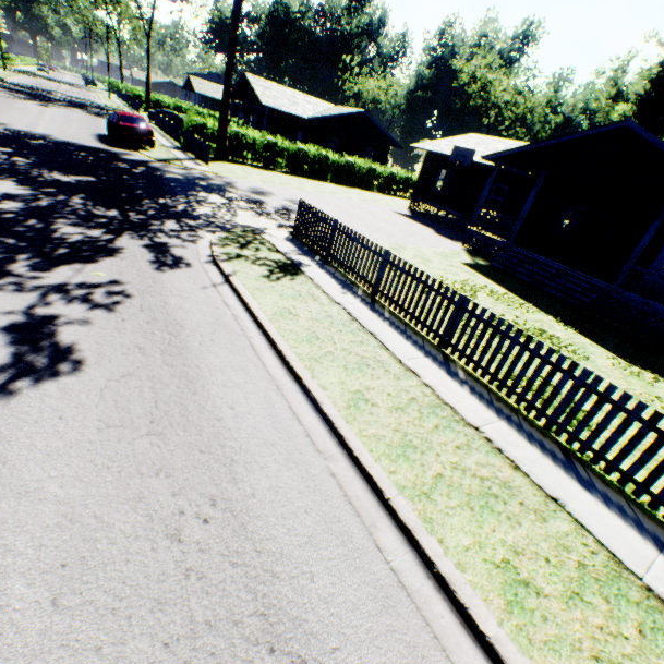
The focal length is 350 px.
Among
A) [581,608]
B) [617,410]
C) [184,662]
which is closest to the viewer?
[184,662]

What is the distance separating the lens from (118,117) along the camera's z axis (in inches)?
769

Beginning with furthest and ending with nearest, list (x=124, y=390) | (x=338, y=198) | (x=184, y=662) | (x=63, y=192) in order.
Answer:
(x=338, y=198) → (x=63, y=192) → (x=124, y=390) → (x=184, y=662)

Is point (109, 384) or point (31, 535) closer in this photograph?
point (31, 535)

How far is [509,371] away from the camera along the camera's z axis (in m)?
6.27

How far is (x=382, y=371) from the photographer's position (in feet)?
19.7

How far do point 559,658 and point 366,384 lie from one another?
3.50 metres

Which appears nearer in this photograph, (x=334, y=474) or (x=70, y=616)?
(x=70, y=616)

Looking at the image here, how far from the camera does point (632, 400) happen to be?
25.5ft

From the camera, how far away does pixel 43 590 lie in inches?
101

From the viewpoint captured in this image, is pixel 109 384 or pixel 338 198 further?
pixel 338 198

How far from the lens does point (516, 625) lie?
120 inches

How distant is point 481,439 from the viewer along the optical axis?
5.09 metres

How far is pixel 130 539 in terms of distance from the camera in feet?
9.76

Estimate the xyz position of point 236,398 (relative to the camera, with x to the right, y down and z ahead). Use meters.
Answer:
(-1.29, 0.89, 4.72)

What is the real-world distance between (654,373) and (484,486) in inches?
349

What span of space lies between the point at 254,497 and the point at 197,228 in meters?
8.98

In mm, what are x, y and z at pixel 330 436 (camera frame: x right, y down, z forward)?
(-14, 1358, 4569)

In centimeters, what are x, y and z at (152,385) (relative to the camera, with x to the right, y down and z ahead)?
(-232, 68, 454)

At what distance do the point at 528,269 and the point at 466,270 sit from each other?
3588 millimetres

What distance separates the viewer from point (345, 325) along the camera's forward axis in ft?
23.5

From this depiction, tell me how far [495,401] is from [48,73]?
111 meters

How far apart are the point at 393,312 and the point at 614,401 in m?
4.51
